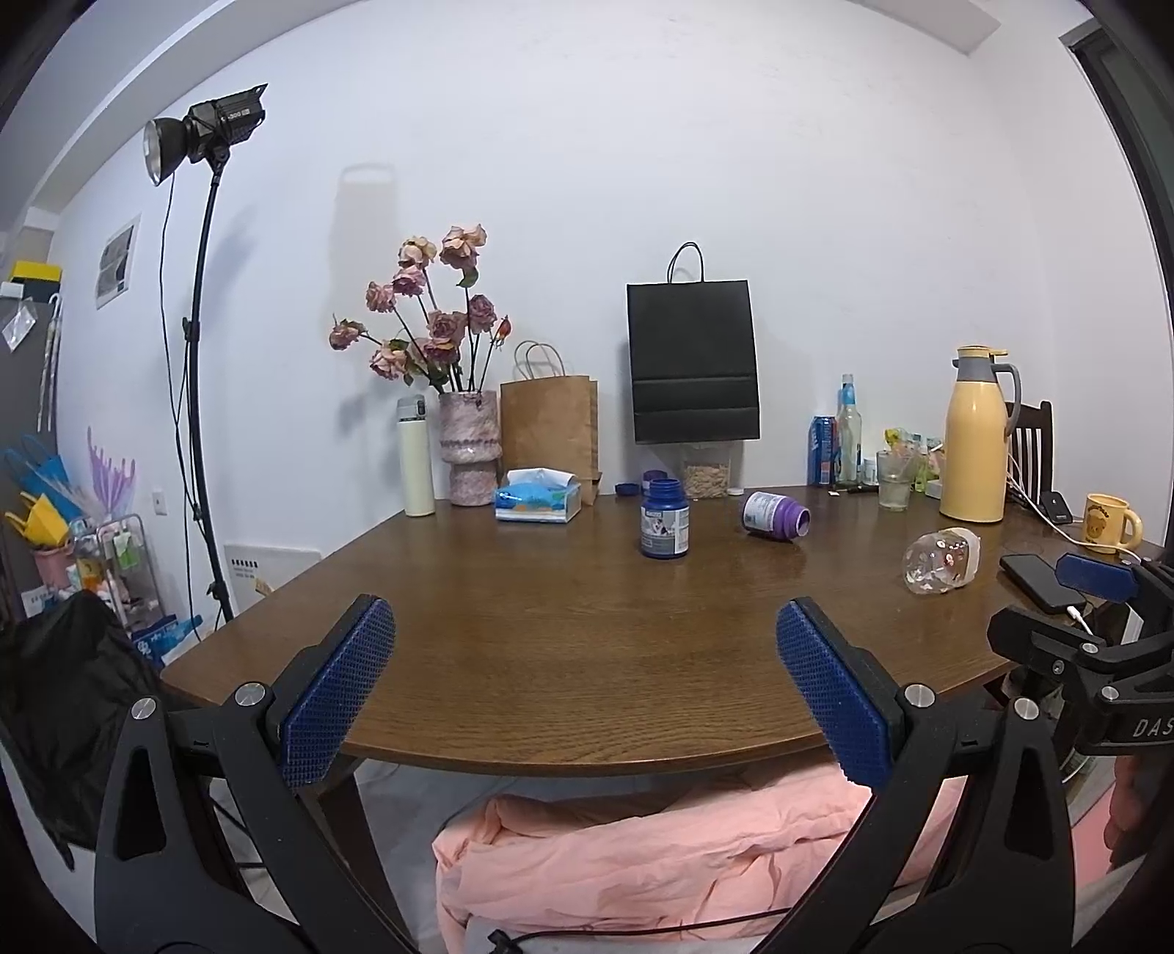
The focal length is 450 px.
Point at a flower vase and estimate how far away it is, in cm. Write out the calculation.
Pixel: (470, 432)
Opposite edges: (441, 450), (500, 447)
Apparent span = sqrt((500 - 441)^2 + (450 - 447)^2) = 59 px
Actual span ≈ 12.4 cm
Distance from the camera = focal length * actual span / apparent span = 450 * 12.4 / 59 = 94.6 cm
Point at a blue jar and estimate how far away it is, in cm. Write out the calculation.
Pixel: (662, 508)
Opposite edges: (640, 518), (688, 518)
Apparent span = 688 - 640 = 48 px
Actual span ≈ 6.1 cm
Distance from the camera = focal length * actual span / apparent span = 450 * 6.1 / 48 = 57.2 cm
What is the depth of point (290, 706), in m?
0.060
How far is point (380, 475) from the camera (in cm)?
102.6
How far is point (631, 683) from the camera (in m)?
0.309
